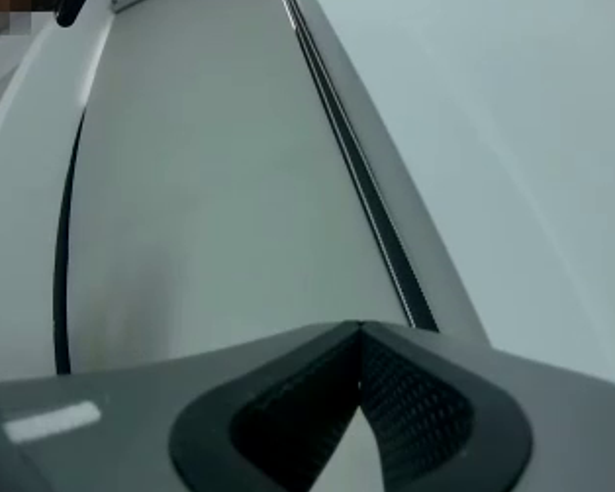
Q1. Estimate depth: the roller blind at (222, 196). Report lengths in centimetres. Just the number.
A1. 60.4

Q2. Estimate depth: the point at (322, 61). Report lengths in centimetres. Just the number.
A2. 63.2

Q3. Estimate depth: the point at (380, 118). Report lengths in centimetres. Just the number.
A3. 30.8

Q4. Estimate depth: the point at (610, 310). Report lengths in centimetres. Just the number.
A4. 19.4

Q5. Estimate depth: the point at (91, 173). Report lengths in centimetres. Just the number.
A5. 71.4

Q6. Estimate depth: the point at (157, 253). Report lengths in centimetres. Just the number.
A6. 60.8

